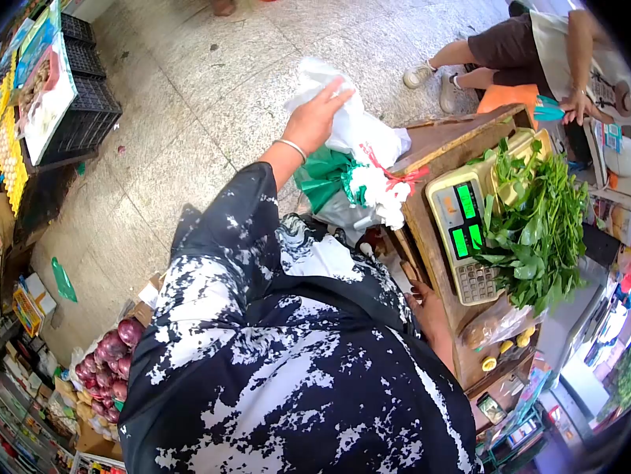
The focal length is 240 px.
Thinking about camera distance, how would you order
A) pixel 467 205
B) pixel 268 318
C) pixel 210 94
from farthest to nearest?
pixel 210 94
pixel 467 205
pixel 268 318

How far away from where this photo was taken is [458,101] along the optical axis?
3.430 feet

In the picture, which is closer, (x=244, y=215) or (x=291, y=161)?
(x=244, y=215)

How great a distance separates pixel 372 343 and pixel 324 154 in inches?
18.19

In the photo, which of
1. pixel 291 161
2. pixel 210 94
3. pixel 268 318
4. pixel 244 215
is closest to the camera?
pixel 244 215

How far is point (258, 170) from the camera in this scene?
0.305 meters

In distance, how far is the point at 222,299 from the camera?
20.4 centimetres

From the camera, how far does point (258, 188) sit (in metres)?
0.291

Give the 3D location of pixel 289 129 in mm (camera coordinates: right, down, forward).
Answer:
(-39, -170, 357)

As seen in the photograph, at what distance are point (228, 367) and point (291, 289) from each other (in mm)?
185

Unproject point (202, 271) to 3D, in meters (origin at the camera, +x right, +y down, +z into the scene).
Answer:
(-0.108, 0.033, 0.214)

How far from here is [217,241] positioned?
0.247 meters

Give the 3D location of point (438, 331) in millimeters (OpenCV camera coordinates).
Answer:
(231, 172, 385)

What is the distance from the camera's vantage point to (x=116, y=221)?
3.591 feet

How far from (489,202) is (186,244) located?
0.427 m

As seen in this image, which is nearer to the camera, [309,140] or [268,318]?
[268,318]

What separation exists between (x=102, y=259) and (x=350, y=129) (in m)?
1.702

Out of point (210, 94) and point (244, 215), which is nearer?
point (244, 215)

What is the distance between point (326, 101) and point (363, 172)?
0.144 metres

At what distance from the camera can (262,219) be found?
301 millimetres

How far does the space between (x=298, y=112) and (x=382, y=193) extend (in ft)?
0.657

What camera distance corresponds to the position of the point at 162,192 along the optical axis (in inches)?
42.48

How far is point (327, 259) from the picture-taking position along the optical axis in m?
0.397
